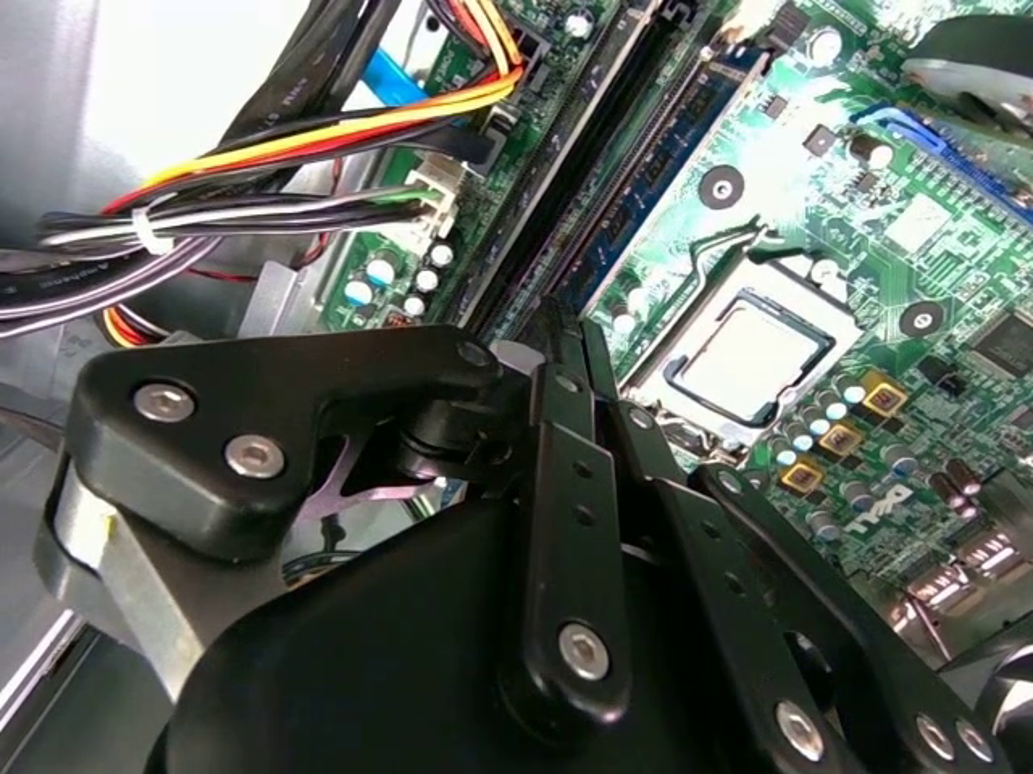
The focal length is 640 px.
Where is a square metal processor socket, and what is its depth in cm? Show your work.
Location: (759, 334)
Endpoints: (691, 424), (804, 279)
Size in pixels = √((804 - 691)² + (424 - 279)²) = 184 px
Physical size ≈ 5.6 cm
Distance from the camera = focal length × physical size / size in pixels = 640 × 5.6 / 184 = 19.5 cm
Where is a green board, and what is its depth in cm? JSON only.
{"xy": [915, 237], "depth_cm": 17.5}
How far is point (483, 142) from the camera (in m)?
0.143
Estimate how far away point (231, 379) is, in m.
0.084
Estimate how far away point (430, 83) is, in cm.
16.3
